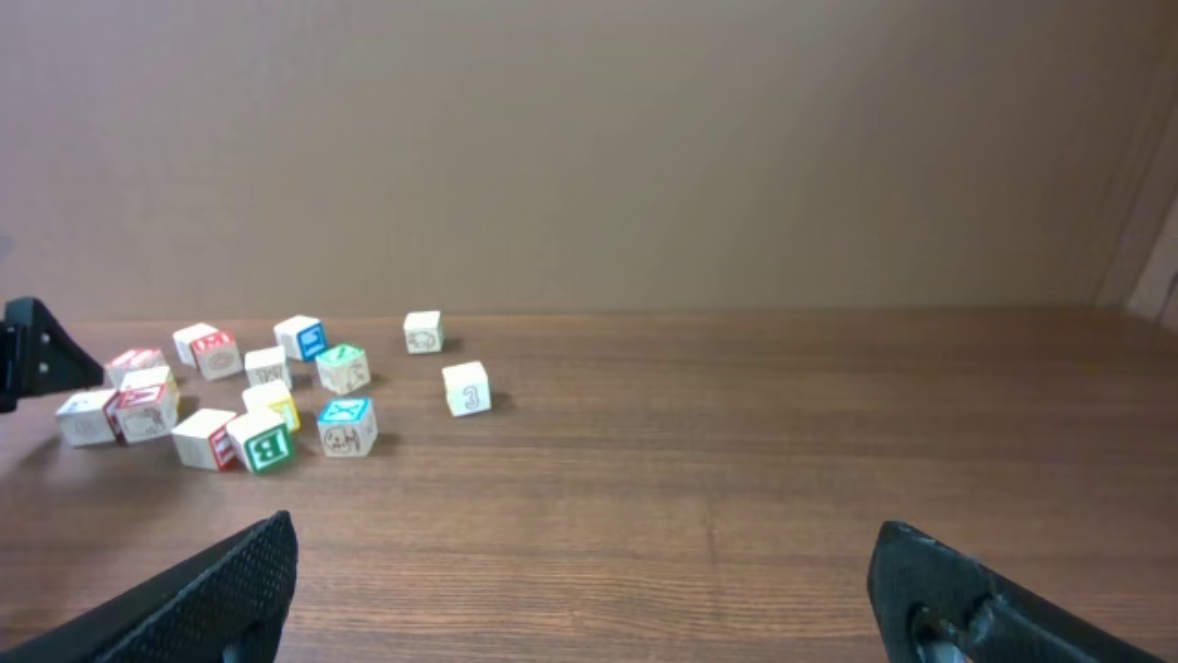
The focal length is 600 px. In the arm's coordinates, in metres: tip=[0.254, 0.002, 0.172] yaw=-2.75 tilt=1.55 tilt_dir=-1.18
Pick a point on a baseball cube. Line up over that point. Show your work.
Baseball cube: at (345, 417)
Spot straight below the gripper: below the image
Offset right in the image ≈ -0.171 m
Offset up in the image ≈ 0.273 m
Image right, in the arm's axes = (cos(yaw), sin(yaw)) = (cos(-2.75), sin(-2.75)) = (-0.924, -0.382)
Image up, in the arm's axes = (-sin(yaw), cos(yaw)) = (0.382, -0.924)
Move = offset right × image right + offset up × image up = -0.171 × (-0.924, -0.382) + 0.273 × (0.382, -0.924) = (0.262, -0.187) m
New position = tip + move = (0.254, 0.002) + (0.262, -0.187) = (0.516, -0.185) m
Length of the move = √(0.262² + (-0.187)²) = 0.322 m
Lined up to begin with (within 0.02 m)? 0.322 ≥ 0.02, so no
